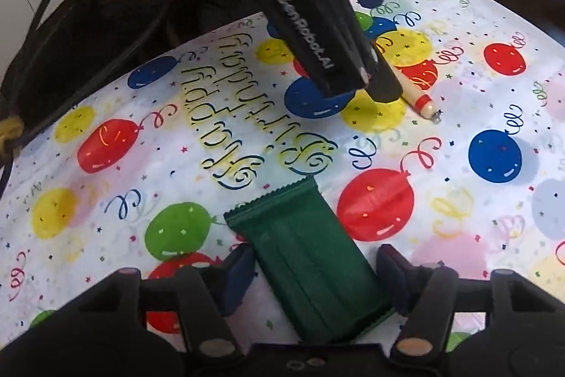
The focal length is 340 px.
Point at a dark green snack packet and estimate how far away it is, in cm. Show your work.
Position in the image: (311, 263)
Edge pixels: (271, 287), (350, 237)
Apparent span = √((350 - 271)² + (287 - 237)²) = 93 px
True span ≈ 4.4 cm
Distance from the camera = focal length · true span / apparent span = 340 · 4.4 / 93 = 16.1 cm
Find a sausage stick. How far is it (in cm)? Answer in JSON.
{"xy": [419, 96], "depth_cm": 21.1}
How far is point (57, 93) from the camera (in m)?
0.289
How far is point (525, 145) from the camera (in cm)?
20.0
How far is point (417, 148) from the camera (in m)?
0.200
